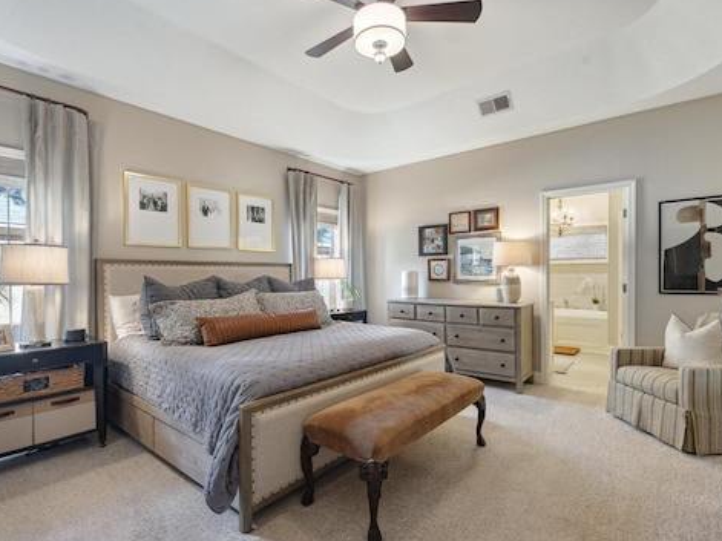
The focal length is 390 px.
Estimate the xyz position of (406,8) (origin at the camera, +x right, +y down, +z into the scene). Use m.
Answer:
(0.27, -1.54, 2.32)

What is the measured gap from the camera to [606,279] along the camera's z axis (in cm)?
610

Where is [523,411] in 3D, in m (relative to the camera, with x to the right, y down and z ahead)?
(1.49, 1.30, 3.51)

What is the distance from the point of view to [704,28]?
2.78m

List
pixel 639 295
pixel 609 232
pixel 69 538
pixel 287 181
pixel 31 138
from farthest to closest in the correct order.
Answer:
1. pixel 609 232
2. pixel 287 181
3. pixel 639 295
4. pixel 31 138
5. pixel 69 538

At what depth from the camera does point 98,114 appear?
3.41 m

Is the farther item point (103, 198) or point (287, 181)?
point (287, 181)

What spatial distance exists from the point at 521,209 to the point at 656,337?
1.88 metres

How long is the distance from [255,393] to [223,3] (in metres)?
2.58

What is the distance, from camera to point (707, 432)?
103 inches

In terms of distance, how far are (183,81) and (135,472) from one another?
3.07 meters

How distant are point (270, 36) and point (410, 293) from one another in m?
3.34

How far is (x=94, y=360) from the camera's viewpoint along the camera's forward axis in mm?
2794

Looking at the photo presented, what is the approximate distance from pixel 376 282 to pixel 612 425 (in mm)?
3528

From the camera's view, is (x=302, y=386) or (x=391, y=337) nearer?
(x=302, y=386)

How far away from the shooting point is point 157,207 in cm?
377

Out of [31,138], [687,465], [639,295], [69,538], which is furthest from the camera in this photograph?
[639,295]

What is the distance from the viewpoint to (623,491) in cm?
220

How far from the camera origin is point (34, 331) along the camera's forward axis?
278 centimetres

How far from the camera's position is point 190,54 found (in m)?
3.29

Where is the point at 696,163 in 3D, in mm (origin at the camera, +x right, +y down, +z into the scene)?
(3048, -969, 3542)

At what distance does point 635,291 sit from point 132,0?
4865 mm

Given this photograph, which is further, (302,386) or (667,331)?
(667,331)
